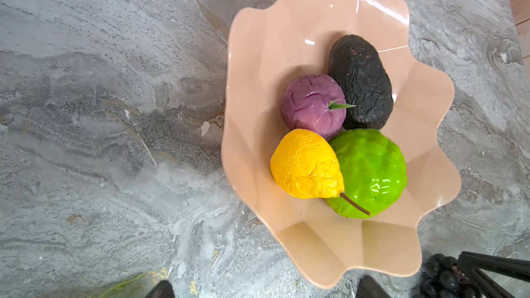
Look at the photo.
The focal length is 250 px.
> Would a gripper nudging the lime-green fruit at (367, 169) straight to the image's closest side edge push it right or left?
Right.
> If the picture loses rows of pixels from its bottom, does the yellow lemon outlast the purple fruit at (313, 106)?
No.
